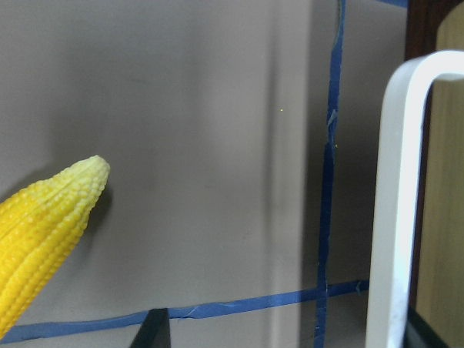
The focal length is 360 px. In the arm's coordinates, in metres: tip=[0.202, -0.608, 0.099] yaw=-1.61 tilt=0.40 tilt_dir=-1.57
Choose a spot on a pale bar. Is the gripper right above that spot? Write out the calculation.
Pale bar: at (392, 193)
Going straight down, the gripper lands at: (210, 254)
Offset right in the image: about 0.022 m
Offset up in the image: about 0.058 m
Image right, in the arm's axes = (cos(yaw), sin(yaw)) = (cos(-1.61), sin(-1.61)) = (-0.039, -0.999)
Image up, in the arm's axes = (-sin(yaw), cos(yaw)) = (0.999, -0.039)
Move = offset right * image right + offset up * image up = 0.022 * (-0.039, -0.999) + 0.058 * (0.999, -0.039) = (0.057, -0.024) m
New position = tip + move = (0.202, -0.608) + (0.057, -0.024) = (0.259, -0.632) m
Distance to move = sqrt(0.057^2 + (-0.024)^2) = 0.062 m
Lined up (within 0.02 m)? 0.062 >= 0.02, so no
